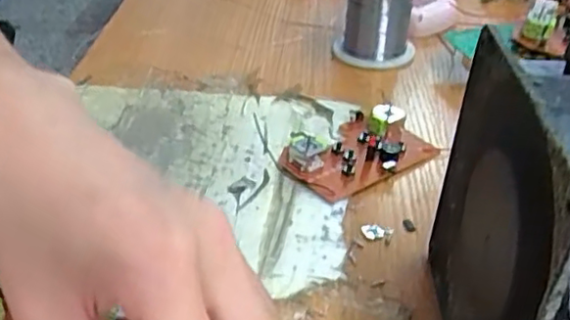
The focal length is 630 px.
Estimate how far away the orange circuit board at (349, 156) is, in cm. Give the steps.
Opposite edges: (278, 166), (440, 150)
True size ≈ 9.8 cm
Size in pixels = √((440 - 278)² + (166 - 150)²) = 163 px
Depth = focal length × true size / size in pixels = 630 × 9.8 / 163 = 37.9 cm
